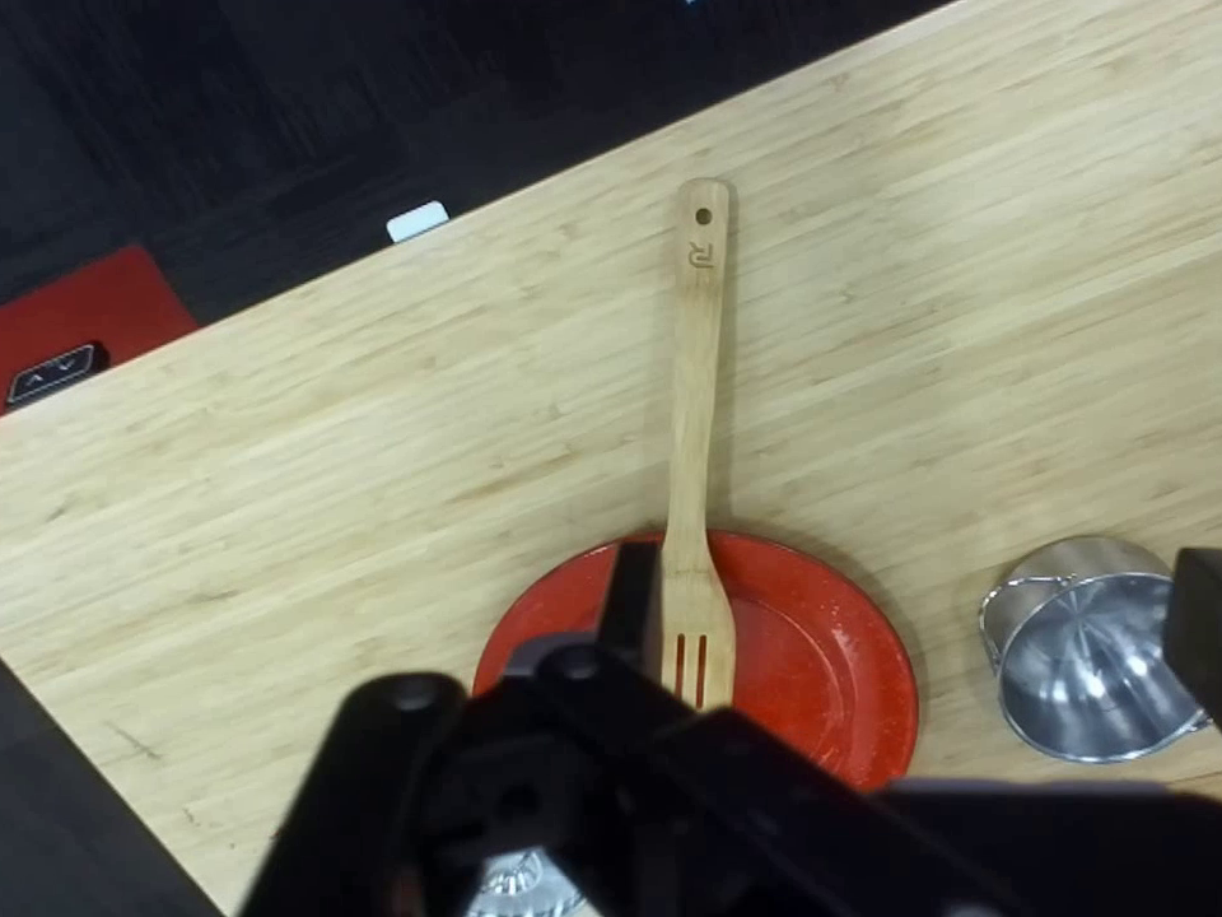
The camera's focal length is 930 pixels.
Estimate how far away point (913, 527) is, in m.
0.523
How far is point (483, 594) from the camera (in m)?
0.536
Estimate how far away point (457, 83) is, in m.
1.149
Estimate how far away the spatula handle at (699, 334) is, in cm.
46.7
